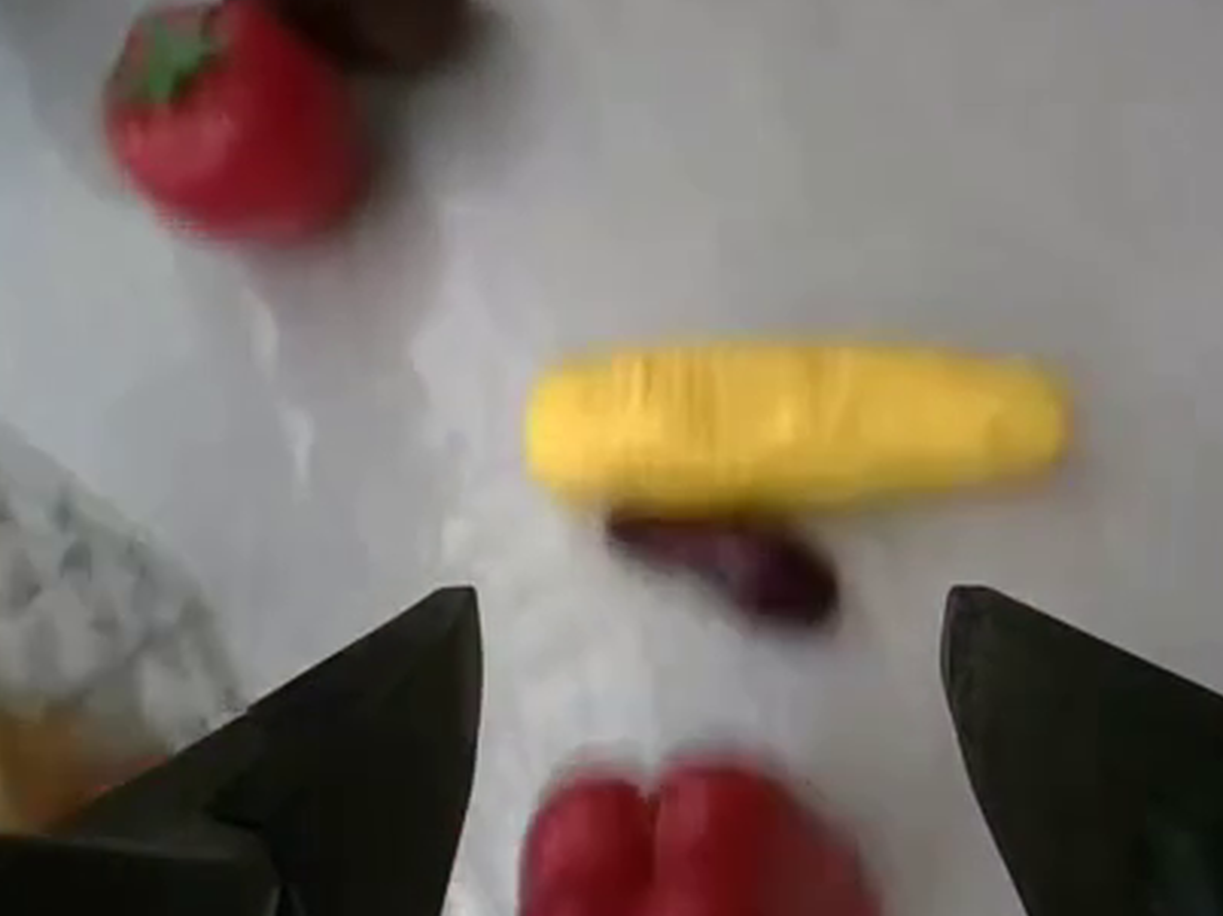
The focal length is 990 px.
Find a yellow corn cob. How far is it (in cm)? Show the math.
Location: (795, 424)
Opposite edges: (524, 433), (1072, 433)
Apparent size = 1072 − 524 = 548 px
Real size ≈ 11.8 cm
Depth = focal length × real size / apparent size = 990 × 11.8 / 548 = 21.3 cm
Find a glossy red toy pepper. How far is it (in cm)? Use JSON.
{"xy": [689, 890], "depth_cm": 14.2}
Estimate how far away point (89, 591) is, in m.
0.27
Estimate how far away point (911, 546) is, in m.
0.23
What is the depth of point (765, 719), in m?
0.22
